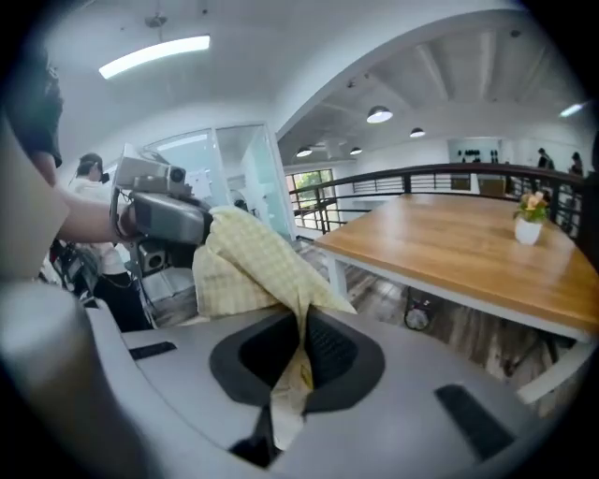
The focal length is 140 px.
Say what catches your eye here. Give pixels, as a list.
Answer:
- cloth (282, 282)

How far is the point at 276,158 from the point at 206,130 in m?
1.33

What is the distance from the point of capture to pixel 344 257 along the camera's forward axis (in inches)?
17.93

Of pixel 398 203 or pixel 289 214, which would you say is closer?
pixel 398 203

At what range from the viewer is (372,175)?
51.51 inches

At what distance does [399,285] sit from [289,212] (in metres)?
2.25

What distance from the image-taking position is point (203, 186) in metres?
1.90

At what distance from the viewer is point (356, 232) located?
52.2 centimetres

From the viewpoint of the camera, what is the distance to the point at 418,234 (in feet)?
1.25

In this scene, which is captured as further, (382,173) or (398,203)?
(382,173)

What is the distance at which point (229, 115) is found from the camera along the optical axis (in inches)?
71.17

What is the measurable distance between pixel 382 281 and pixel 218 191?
255.7 cm

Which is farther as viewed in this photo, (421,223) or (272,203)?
(272,203)

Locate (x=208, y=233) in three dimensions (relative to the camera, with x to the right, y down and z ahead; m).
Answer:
(-0.067, -0.002, 0.091)

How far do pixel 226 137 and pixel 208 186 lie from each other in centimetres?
112.8

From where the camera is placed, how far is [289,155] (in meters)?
4.46

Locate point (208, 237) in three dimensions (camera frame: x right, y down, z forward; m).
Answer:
(-0.066, 0.000, 0.090)

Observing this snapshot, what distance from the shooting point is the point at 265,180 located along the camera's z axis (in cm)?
297.0
